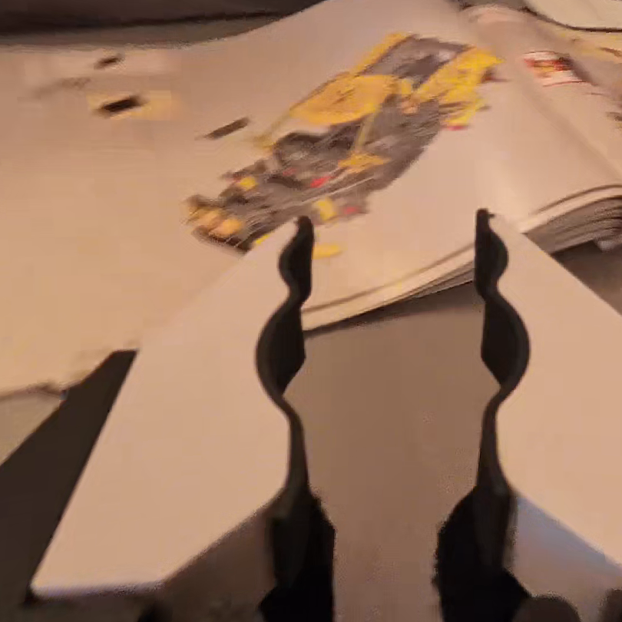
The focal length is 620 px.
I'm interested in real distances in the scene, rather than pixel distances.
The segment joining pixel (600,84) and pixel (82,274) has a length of 0.309 m.
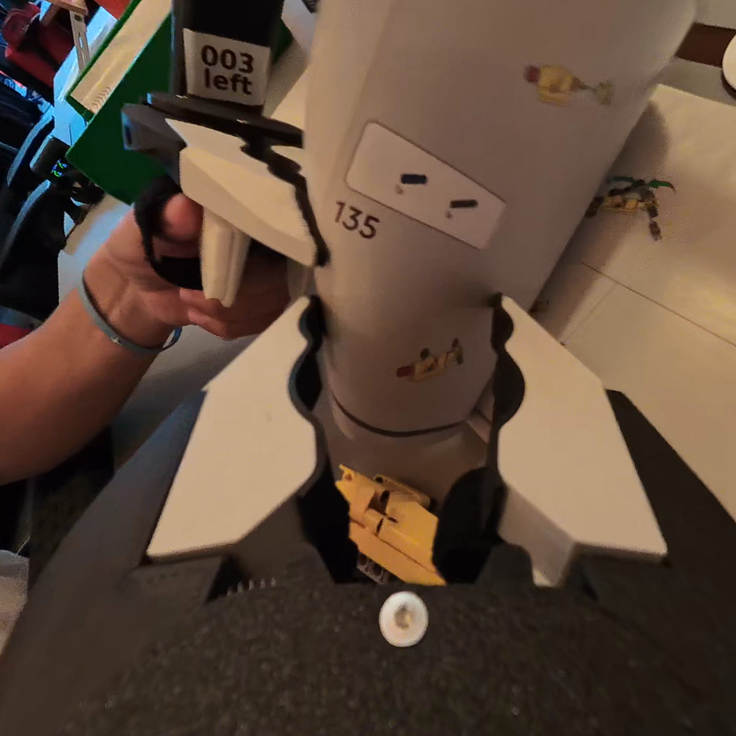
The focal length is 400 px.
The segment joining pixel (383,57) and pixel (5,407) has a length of 0.396 m.
